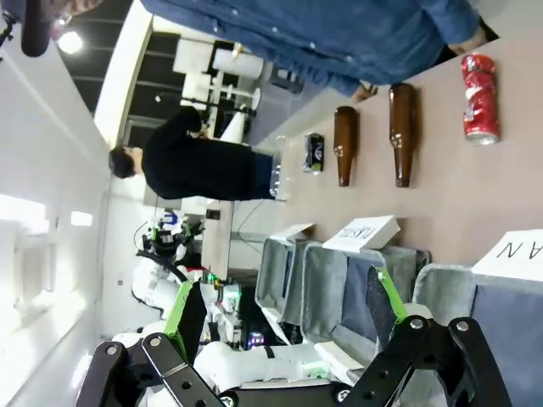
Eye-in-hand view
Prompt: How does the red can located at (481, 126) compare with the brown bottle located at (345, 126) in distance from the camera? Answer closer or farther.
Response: closer

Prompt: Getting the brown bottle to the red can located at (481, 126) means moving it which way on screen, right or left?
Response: right

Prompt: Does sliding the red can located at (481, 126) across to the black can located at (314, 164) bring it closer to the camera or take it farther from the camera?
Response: farther

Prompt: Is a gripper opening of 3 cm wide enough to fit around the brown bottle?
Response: no

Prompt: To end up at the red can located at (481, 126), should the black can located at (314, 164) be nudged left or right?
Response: right

